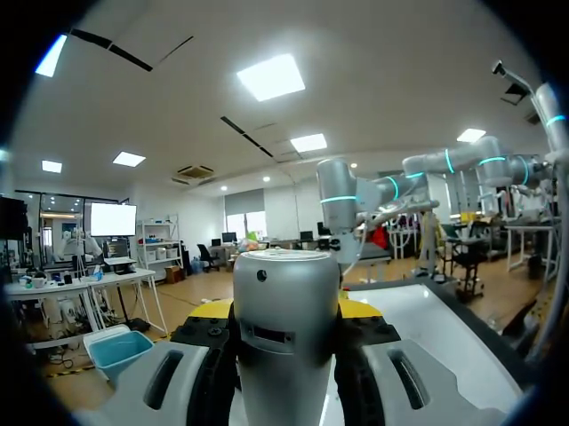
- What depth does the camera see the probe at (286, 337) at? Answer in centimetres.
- 6.9 cm
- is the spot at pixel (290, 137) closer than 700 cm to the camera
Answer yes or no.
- Yes
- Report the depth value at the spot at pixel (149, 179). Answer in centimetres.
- 370.5 cm
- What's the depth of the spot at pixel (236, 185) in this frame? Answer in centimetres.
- 522.8 cm
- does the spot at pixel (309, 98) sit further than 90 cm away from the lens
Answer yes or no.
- Yes
